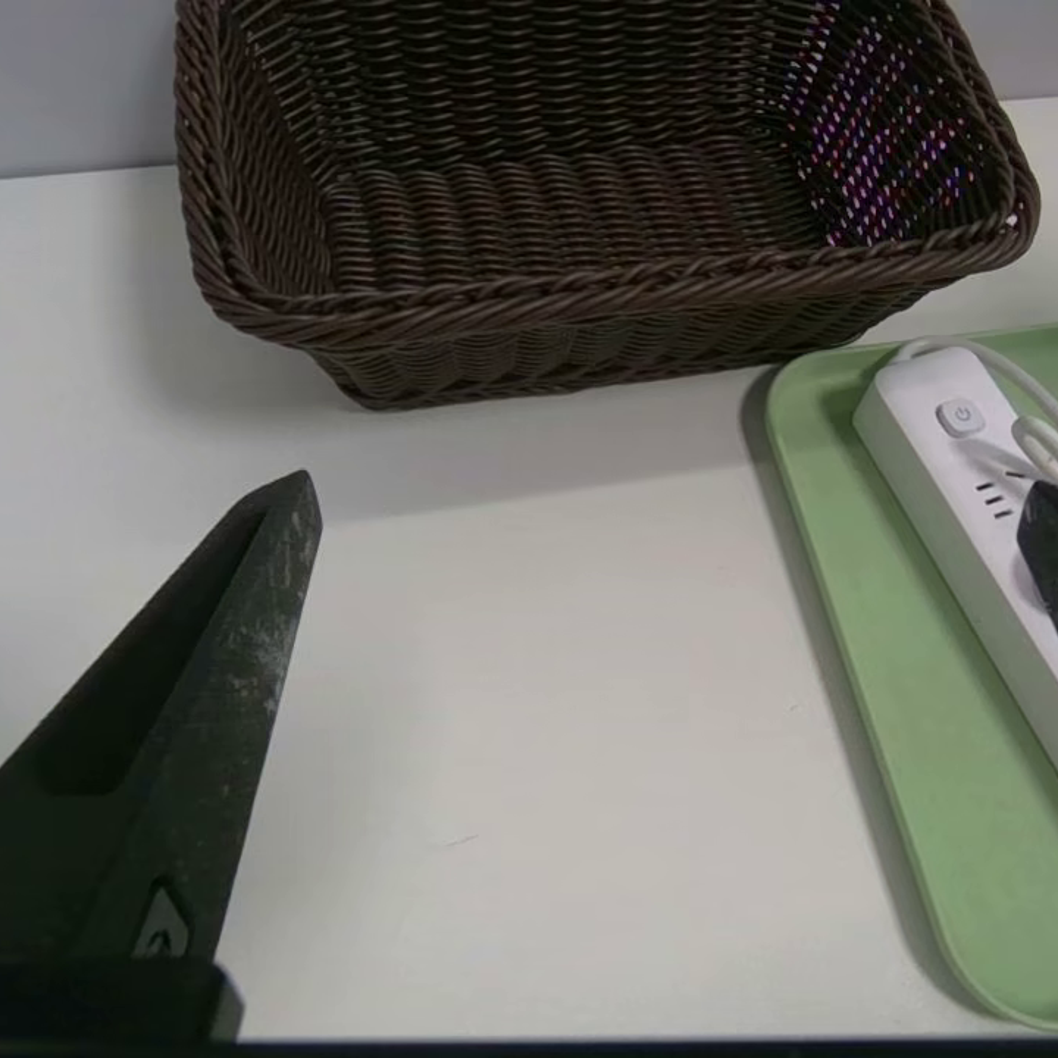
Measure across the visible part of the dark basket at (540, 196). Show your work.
True size ≈ 29.6 cm
Edge pixels: (184, 204), (1036, 204)
Size in the image = 1036 - 184 = 852 px
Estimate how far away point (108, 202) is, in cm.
44.3
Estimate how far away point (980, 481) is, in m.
0.360
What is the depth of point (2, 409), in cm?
38.6
